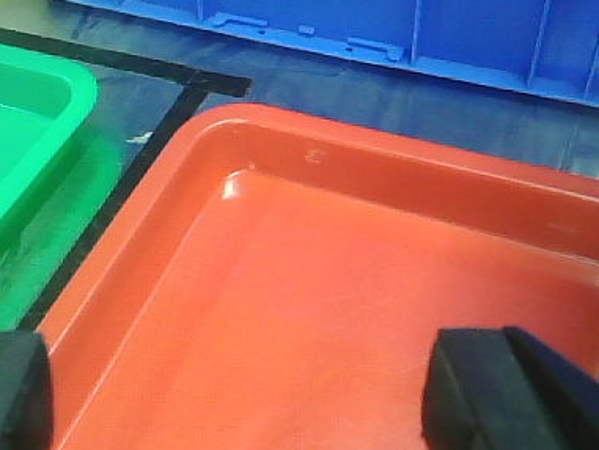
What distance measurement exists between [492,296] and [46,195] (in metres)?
0.23

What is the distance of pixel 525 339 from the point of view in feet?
0.36

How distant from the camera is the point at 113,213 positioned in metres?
0.40

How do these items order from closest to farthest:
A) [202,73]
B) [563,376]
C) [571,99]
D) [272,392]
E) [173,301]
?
[563,376] → [272,392] → [173,301] → [571,99] → [202,73]

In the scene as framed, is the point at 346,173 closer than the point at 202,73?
Yes

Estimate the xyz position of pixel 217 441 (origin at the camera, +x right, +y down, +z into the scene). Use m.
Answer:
(-0.033, 0.087, 0.318)

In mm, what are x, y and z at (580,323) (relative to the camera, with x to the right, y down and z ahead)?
(120, 42, 347)

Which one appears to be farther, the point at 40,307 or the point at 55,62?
the point at 55,62

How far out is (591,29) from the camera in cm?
39.9

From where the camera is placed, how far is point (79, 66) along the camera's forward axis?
431 mm

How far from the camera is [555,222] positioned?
363 millimetres

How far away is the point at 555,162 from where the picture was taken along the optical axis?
410 millimetres

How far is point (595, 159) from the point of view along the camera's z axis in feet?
1.34

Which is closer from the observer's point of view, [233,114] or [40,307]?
[40,307]

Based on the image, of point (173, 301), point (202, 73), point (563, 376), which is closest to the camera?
point (563, 376)

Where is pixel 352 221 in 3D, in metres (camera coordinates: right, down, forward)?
(0.026, -0.002, 0.387)

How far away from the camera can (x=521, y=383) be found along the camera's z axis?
102 millimetres

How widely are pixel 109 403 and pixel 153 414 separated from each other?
0.066 ft

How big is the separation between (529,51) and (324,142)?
0.13 meters

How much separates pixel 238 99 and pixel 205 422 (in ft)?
0.67

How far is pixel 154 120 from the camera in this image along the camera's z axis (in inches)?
17.55

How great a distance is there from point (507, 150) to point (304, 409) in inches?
7.17

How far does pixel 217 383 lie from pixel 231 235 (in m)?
0.08
